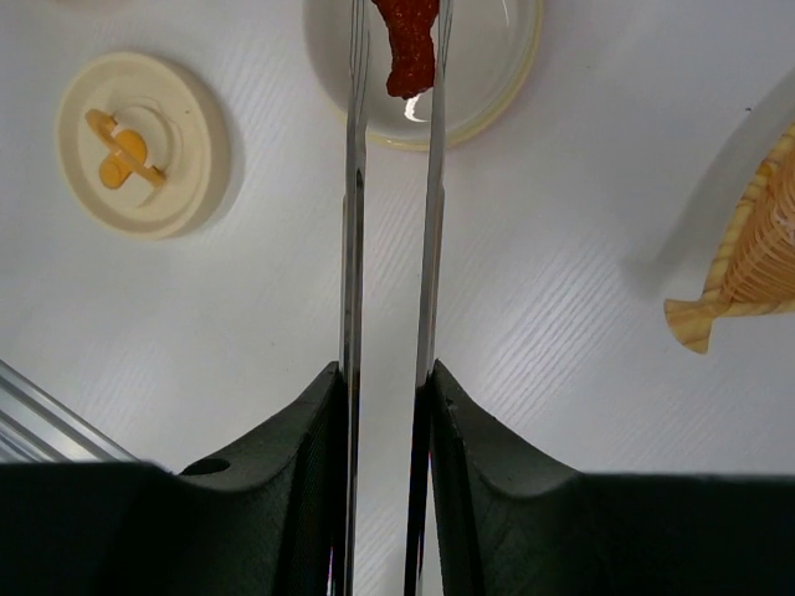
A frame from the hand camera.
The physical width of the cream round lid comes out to 11.8 centimetres.
